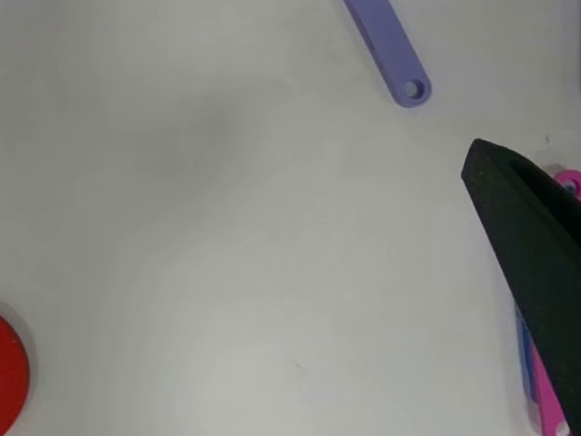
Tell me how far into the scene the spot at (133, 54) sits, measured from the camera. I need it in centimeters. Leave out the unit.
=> 28
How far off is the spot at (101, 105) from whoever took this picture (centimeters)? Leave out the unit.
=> 28
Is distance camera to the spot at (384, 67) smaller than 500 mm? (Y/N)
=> Y.
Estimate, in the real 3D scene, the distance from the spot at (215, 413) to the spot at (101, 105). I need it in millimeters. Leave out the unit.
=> 158
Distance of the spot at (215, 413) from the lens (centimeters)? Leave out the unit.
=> 29
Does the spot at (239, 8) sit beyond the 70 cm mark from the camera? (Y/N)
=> N.
